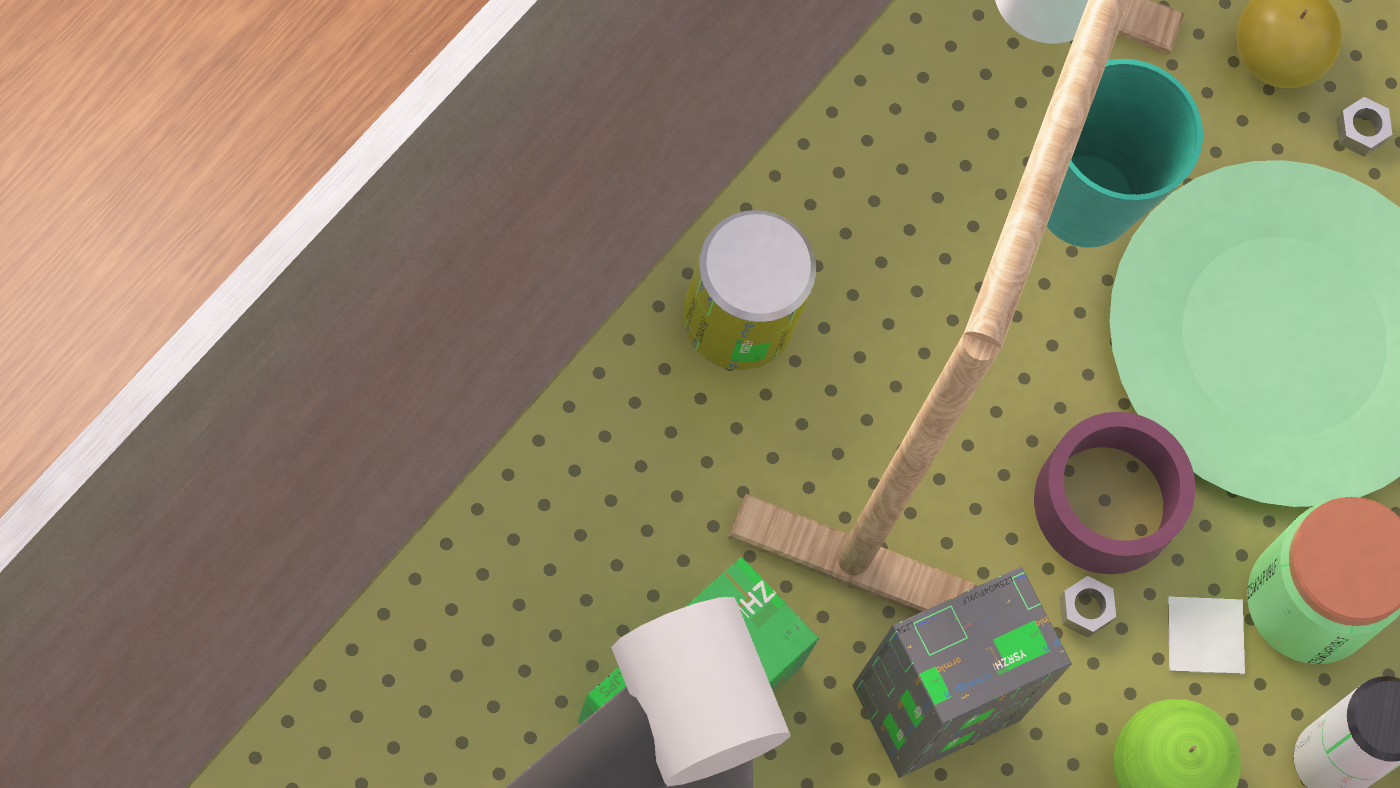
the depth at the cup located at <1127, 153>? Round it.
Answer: Close to 2.1 m.
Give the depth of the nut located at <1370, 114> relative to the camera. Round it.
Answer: 2.5 m, roughly.
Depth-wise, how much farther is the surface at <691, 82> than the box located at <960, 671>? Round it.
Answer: My estimate is 0.5 m.
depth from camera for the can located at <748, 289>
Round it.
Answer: The camera is 2.3 m from the can located at <748, 289>.
